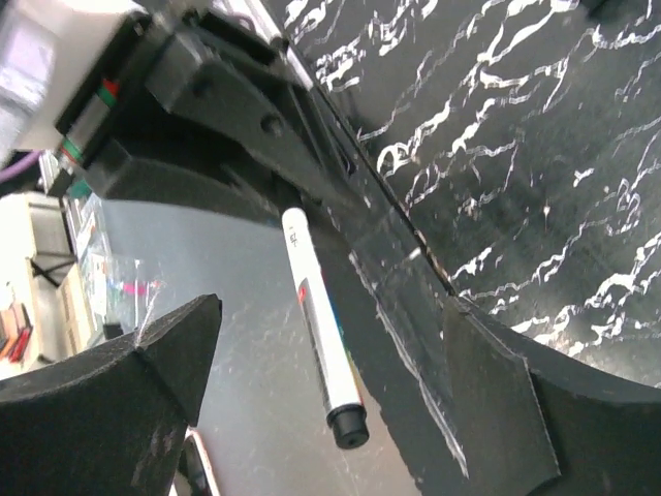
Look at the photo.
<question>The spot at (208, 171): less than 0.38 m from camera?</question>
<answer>yes</answer>
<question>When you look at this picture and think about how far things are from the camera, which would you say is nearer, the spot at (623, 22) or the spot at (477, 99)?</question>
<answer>spot at (623, 22)</answer>
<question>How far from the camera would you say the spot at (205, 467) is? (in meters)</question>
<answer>0.558</answer>
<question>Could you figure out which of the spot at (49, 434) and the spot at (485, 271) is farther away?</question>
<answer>spot at (485, 271)</answer>
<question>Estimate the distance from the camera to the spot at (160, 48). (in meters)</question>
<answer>0.140</answer>
